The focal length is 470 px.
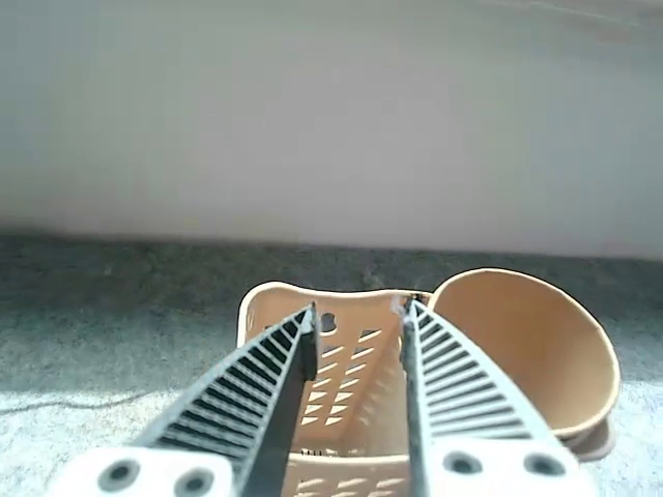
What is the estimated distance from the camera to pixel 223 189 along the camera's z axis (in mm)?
392

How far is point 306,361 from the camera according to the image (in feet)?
0.410

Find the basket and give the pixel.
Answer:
(272, 298)

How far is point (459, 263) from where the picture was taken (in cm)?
47.7

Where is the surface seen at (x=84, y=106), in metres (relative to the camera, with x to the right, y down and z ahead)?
(-0.171, -0.098, 0.326)

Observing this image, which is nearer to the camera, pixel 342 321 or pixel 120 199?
pixel 342 321

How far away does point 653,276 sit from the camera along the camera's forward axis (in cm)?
52.1

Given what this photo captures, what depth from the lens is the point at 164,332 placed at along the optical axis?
357 millimetres

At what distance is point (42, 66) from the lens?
0.303 metres

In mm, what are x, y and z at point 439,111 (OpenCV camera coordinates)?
(84, -105, 362)

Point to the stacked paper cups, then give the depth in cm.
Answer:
[528, 352], 21.8 cm

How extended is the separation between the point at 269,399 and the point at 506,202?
395mm

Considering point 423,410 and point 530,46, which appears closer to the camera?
point 423,410

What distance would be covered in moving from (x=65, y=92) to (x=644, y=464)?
49.7 cm

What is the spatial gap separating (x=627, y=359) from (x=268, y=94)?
387 mm

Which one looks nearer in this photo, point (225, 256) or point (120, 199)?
point (120, 199)

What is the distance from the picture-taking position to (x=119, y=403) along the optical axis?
0.313 meters

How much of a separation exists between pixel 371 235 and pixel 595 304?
236 millimetres

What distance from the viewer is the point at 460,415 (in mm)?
86
